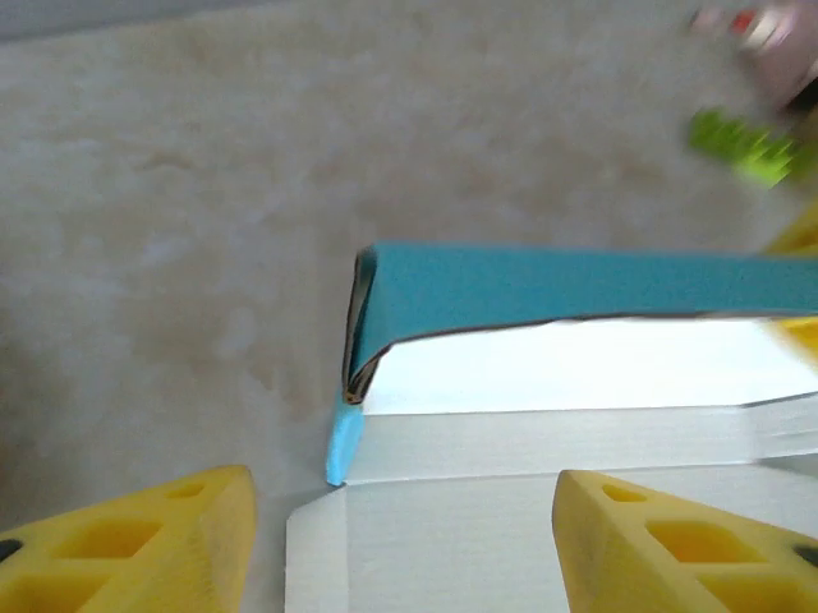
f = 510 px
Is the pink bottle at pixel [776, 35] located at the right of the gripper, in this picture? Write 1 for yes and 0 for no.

1

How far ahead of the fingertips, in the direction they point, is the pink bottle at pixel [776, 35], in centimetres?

Roughly 34.6 centimetres ahead of the tips.

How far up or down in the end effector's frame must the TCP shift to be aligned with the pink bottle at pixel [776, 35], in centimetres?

Go 9.3 centimetres up.

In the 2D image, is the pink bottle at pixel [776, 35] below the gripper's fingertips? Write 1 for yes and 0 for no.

0.

